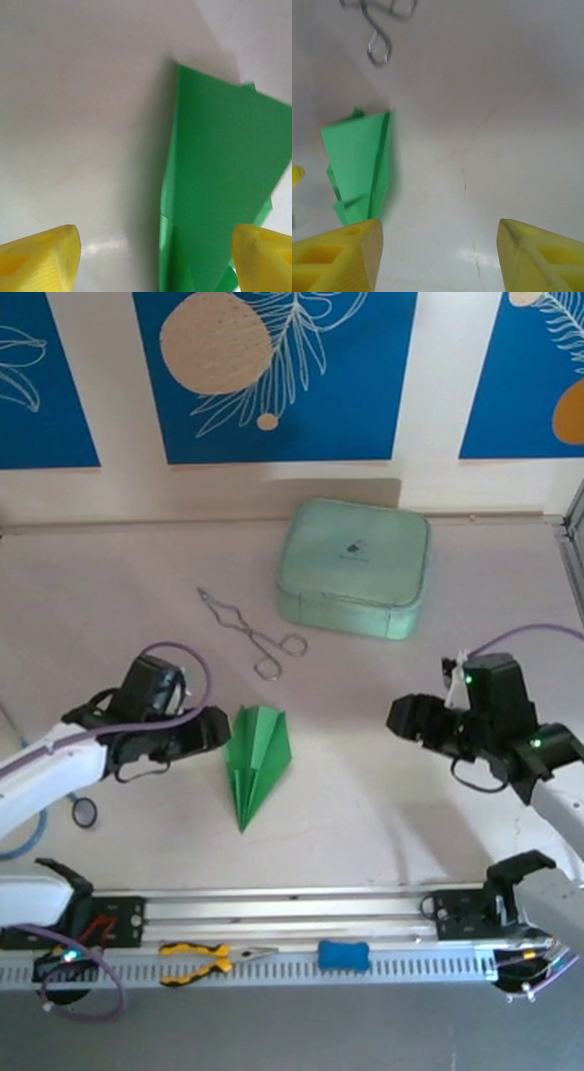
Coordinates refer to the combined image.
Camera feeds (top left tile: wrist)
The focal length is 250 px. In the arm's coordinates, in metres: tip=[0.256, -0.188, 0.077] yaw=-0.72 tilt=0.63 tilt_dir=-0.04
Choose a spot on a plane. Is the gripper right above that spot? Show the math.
Plane: pixel (228, 183)
Spot straight below the gripper: (102, 197)
Offset right in the image ≈ 0.062 m
Offset up in the image ≈ 0.009 m
Image right, in the arm's axes = (cos(yaw), sin(yaw)) = (cos(-0.72), sin(-0.72)) = (0.752, -0.659)
Image up, in the arm's axes = (-sin(yaw), cos(yaw)) = (0.659, 0.752)
Move = offset right × image right + offset up × image up = 0.062 × (0.752, -0.659) + 0.009 × (0.659, 0.752) = (0.053, -0.034) m
Goal = tip + move = (0.256, -0.188) + (0.053, -0.034) = (0.309, -0.222) m
Length of the move = √(0.053² + (-0.034)²) = 0.063 m
Lined up (within 0.02 m)? 0.063 ≥ 0.02, so no
